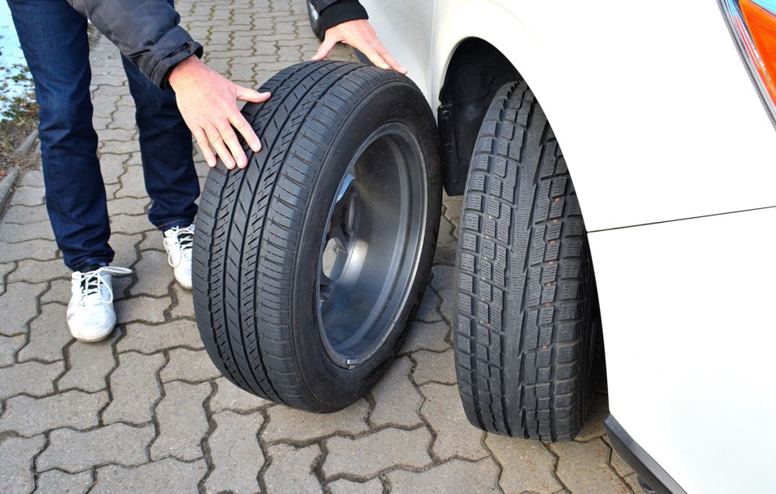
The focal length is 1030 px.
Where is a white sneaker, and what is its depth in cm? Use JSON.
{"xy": [92, 303], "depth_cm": 228.3}
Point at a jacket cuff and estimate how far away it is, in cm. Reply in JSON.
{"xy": [173, 54], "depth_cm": 174.2}
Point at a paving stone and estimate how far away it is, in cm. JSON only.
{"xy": [96, 447], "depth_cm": 199.7}
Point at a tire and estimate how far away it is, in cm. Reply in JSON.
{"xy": [525, 281], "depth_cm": 170.2}
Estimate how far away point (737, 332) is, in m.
1.356
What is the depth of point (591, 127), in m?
1.458
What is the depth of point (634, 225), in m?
1.434
